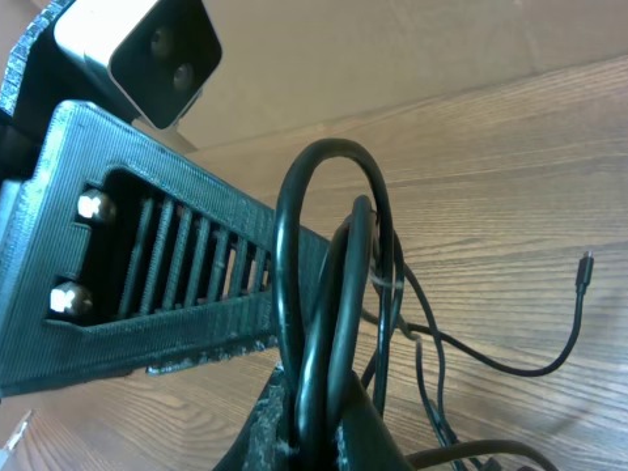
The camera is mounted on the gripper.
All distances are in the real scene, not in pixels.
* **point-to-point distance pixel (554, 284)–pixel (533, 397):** 10.9 cm.
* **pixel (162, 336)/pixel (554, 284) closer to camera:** Pixel (162, 336).
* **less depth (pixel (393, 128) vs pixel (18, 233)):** Pixel (18, 233).
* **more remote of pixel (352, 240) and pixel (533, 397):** Pixel (533, 397).
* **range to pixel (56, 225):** 9.0 cm.
